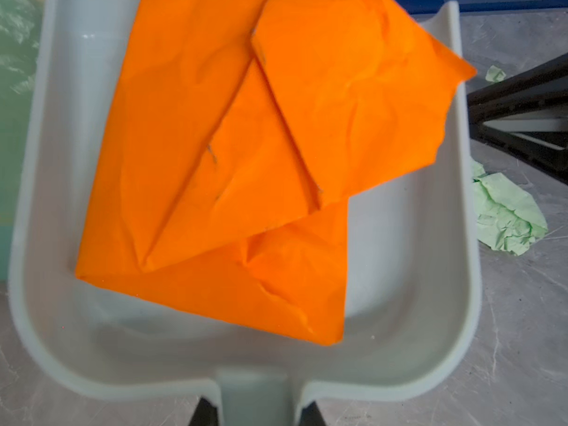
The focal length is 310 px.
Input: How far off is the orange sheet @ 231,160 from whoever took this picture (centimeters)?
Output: Somewhere near 7.7cm.
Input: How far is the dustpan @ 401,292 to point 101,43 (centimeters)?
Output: 12.6cm
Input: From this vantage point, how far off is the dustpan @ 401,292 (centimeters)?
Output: Estimated at 10.6cm.
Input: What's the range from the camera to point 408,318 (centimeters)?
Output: 10.1cm, roughly.
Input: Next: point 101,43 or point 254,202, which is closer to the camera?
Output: I'd say point 254,202.
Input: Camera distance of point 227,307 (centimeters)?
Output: The camera is 7.9cm from point 227,307.
